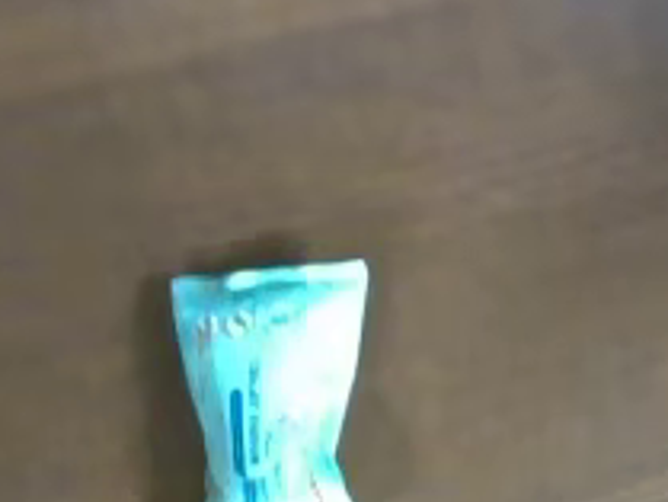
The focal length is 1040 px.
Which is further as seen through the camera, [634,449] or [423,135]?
[423,135]

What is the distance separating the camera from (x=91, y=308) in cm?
44.8

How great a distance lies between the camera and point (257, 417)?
392 mm

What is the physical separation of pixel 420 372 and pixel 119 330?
0.126 m

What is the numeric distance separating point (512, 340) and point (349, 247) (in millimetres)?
80

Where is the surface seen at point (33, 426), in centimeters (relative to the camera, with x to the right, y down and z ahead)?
(-12.1, 7.2, 43.8)

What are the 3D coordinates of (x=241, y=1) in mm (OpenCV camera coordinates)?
(-39, -110, 476)

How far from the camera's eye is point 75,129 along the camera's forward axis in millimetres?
465

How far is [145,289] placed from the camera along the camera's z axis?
17.67 inches

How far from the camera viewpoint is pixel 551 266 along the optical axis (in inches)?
17.55

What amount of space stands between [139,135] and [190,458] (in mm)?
140

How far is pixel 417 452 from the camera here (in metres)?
0.430

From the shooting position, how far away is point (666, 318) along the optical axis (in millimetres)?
439

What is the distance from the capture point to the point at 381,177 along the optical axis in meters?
0.457

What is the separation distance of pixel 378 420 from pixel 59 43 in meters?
0.215

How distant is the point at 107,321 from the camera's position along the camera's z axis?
1.465 ft

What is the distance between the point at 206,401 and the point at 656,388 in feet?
0.620

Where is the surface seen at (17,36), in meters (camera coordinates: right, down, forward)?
(-0.135, -0.092, 0.475)

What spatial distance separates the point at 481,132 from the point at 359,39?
6.8cm
